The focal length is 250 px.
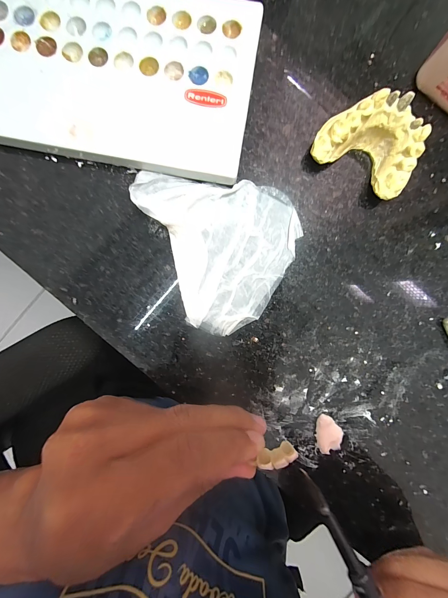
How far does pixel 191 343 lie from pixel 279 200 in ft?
0.330

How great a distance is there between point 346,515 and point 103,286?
0.204 m

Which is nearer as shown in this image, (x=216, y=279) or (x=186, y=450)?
(x=186, y=450)

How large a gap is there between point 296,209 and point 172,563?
0.904 ft

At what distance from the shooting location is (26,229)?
14.6 cm

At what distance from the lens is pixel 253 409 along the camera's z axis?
0.507ft

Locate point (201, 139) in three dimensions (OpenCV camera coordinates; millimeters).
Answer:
(-13, -89, 141)

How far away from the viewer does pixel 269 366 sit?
0.154 meters

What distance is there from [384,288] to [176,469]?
0.148 meters

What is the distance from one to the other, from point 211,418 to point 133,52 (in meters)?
0.196

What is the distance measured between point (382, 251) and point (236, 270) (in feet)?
0.293

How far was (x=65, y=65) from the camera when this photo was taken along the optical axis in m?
0.135

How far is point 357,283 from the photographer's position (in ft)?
0.502

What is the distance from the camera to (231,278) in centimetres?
15.2

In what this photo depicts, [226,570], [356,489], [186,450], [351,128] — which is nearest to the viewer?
[186,450]

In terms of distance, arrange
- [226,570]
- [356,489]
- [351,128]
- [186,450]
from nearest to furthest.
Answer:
[186,450], [351,128], [356,489], [226,570]

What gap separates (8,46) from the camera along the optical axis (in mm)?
135

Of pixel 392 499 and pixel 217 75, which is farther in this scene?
pixel 392 499

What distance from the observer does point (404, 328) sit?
155 mm

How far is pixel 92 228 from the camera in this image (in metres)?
0.147

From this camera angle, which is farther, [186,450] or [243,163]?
[243,163]

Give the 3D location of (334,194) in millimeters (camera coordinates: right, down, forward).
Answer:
(66, -63, 151)

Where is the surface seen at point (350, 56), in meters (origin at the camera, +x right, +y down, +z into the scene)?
(0.074, -0.142, 0.148)
